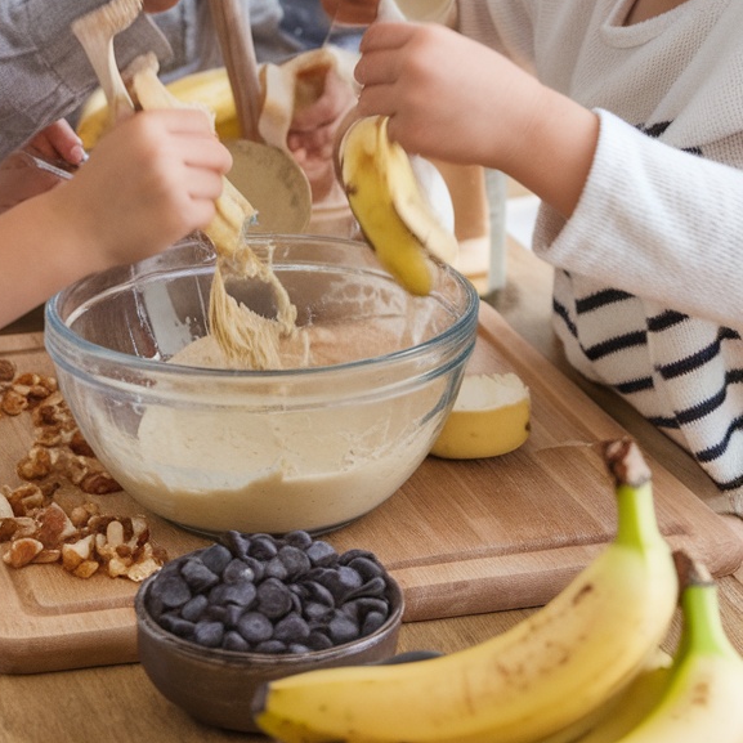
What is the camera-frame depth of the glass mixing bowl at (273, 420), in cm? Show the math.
Edge pixels: (44, 342), (475, 342)
True size across the line of sight ≈ 21.7 cm
Apparent size = 475 - 44 = 431 px
Focal length ≈ 1840 px
Distance = focal length * true size / apparent size = 1840 * 21.7 / 431 = 92.6 cm
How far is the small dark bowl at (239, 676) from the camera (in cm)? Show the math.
Edge pixels: (136, 628), (395, 648)
True size across the line of sight ≈ 11.1 cm
Apparent size = sqrt((395 - 136)^2 + (648 - 628)^2) = 260 px
Distance = focal length * true size / apparent size = 1840 * 11.1 / 260 = 78.6 cm
